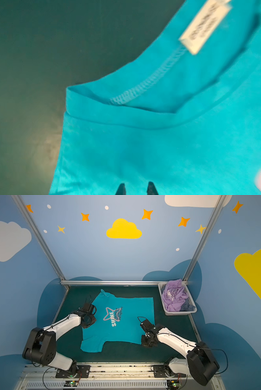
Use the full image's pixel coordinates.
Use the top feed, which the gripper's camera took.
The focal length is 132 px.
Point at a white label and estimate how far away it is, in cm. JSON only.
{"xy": [204, 23], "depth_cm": 9.8}
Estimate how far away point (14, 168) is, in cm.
10.5
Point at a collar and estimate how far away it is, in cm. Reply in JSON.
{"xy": [133, 118], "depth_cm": 10.6}
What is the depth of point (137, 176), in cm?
11.1
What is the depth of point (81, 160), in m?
0.106
